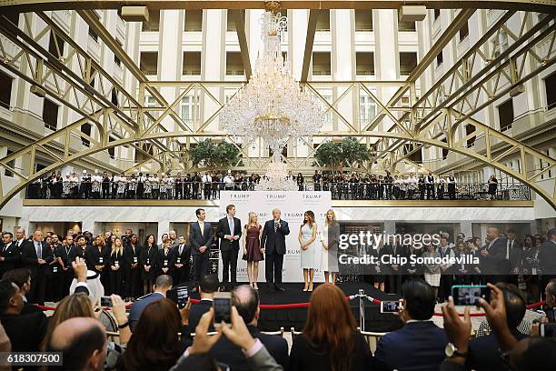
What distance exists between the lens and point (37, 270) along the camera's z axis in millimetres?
8219

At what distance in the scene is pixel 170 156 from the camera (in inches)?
911

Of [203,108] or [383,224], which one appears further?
[203,108]

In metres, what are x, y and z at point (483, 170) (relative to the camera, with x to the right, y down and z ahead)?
(10.43, -0.76, 19.22)

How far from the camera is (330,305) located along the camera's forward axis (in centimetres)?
200

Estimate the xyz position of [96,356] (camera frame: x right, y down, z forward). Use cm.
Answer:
(-79, 75, 165)

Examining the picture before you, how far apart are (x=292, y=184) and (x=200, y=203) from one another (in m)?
3.85

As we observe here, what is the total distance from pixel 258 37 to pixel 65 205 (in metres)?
15.7

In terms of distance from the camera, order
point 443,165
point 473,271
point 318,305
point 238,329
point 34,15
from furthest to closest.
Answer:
1. point 443,165
2. point 34,15
3. point 473,271
4. point 318,305
5. point 238,329

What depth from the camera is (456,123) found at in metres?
12.3

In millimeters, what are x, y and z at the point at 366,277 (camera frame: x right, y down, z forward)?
(2229, 2320, 9539)

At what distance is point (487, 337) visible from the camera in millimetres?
2127

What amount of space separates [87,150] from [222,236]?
721 cm

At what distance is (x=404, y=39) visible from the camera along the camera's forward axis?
985 inches

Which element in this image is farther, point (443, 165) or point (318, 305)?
point (443, 165)

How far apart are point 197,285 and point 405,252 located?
3.84 m

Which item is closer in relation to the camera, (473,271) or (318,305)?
(318,305)

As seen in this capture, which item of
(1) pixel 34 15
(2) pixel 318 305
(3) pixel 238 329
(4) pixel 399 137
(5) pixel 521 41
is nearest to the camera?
(3) pixel 238 329

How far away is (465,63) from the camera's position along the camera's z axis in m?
10.3

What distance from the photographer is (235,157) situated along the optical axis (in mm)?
20328

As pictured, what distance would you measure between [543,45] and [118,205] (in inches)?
692

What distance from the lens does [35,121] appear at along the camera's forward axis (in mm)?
16234

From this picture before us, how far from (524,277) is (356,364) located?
7.28 m
